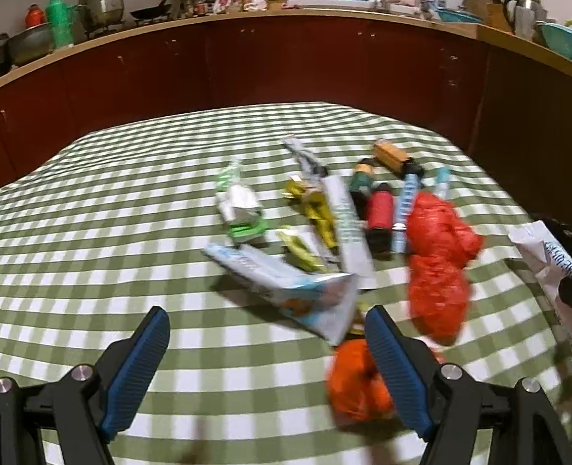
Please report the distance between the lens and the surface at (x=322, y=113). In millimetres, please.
496 mm

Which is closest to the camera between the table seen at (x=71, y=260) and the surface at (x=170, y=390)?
the surface at (x=170, y=390)

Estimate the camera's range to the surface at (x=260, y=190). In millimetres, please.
291 mm

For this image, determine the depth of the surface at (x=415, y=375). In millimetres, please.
76 mm

